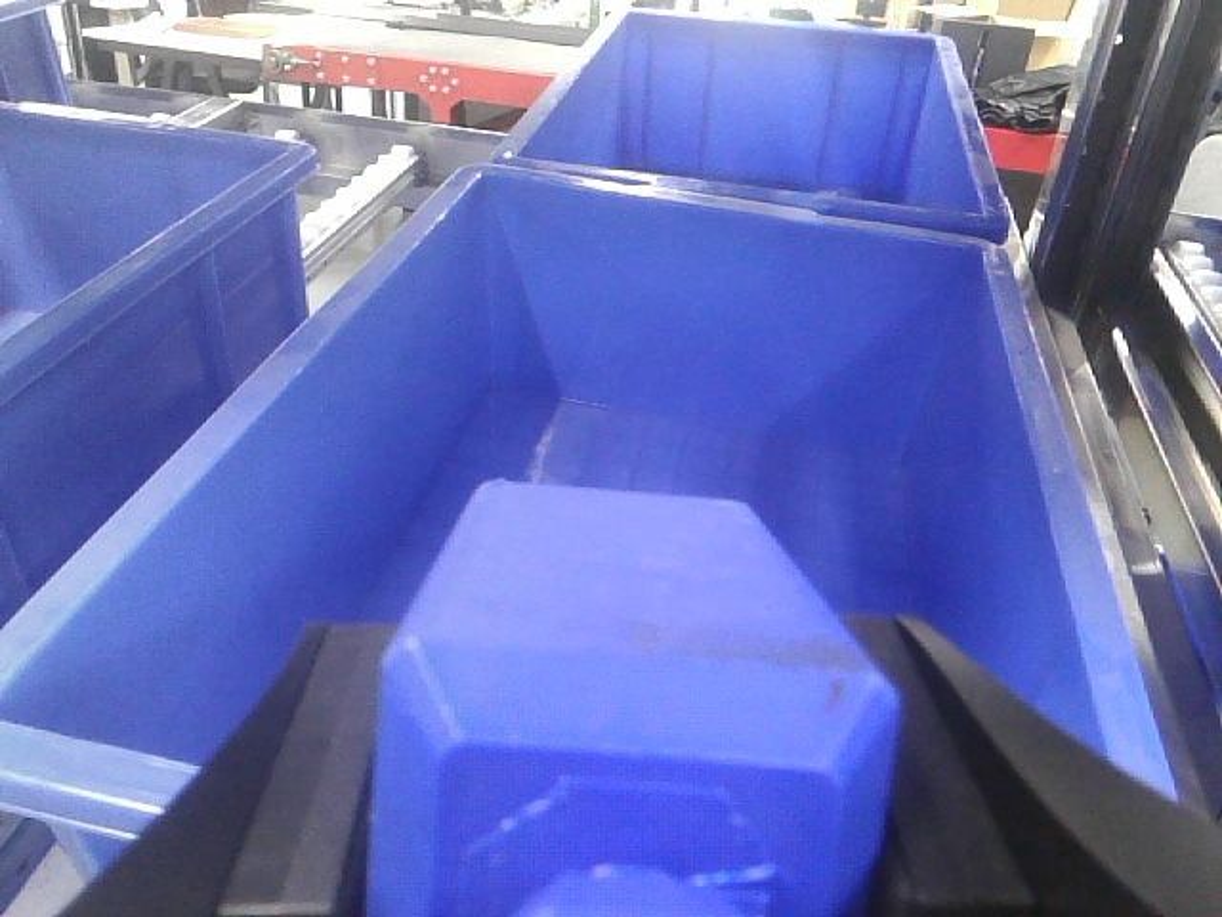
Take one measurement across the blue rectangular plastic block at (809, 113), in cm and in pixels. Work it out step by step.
Actual size ≈ 35.6 cm
Opposite edges: (563, 75), (984, 141)
Size in pixels = √((984 - 563)² + (141 - 75)²) = 426 px
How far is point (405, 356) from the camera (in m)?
0.539
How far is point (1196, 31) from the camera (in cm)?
83.6
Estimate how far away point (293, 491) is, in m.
0.430
